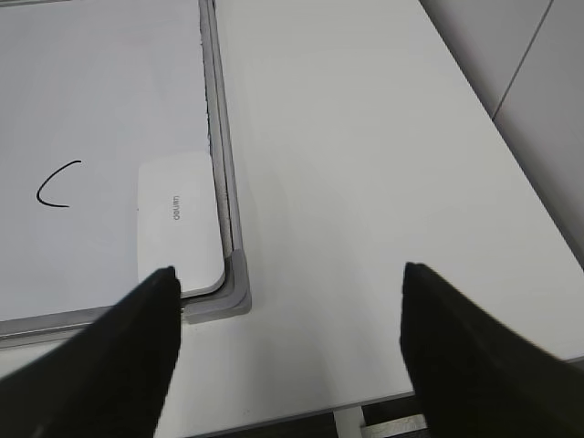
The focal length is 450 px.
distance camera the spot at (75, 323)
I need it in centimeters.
approx. 31.7 cm
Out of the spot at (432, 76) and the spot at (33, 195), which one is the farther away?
the spot at (432, 76)
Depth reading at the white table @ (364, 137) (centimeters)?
approx. 43.8 cm
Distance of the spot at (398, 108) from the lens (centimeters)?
approx. 46.2 cm
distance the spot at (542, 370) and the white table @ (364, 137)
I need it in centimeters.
approx. 37.8 cm
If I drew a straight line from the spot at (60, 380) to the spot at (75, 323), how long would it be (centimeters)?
approx. 27.9 cm
